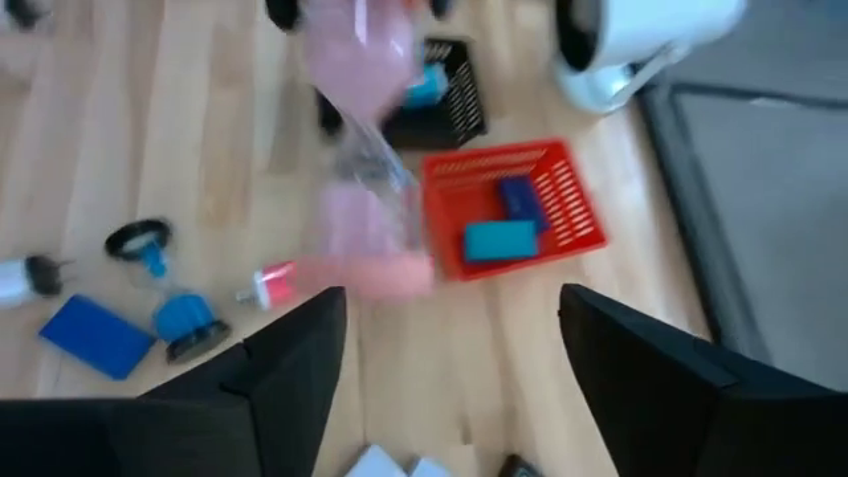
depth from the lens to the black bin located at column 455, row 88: 443 mm.
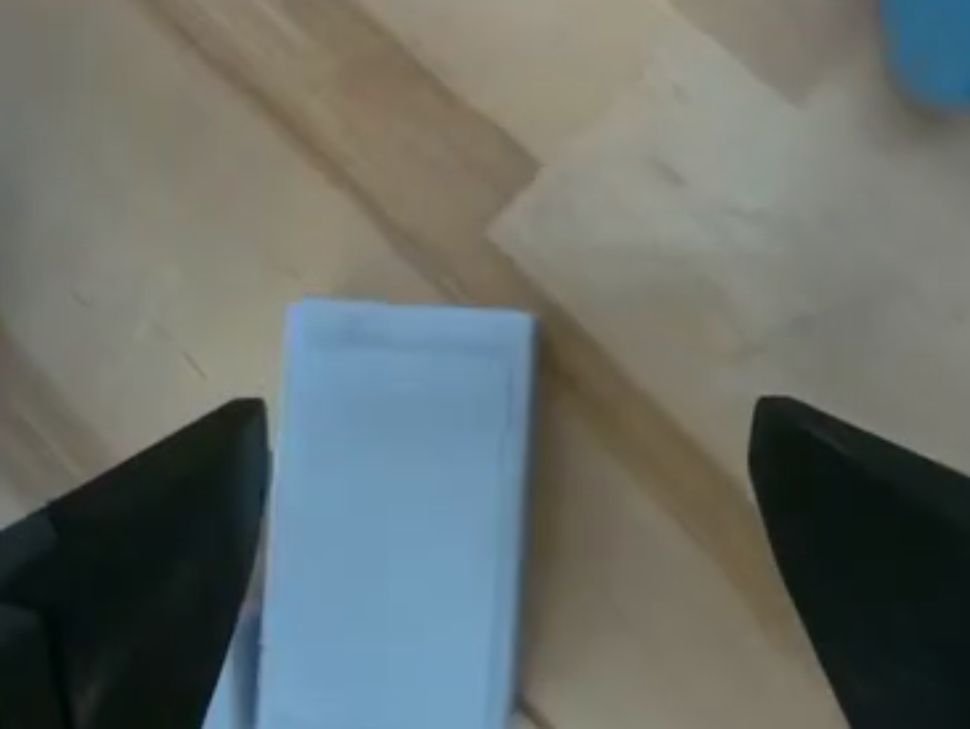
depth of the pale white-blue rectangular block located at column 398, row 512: 113 mm.
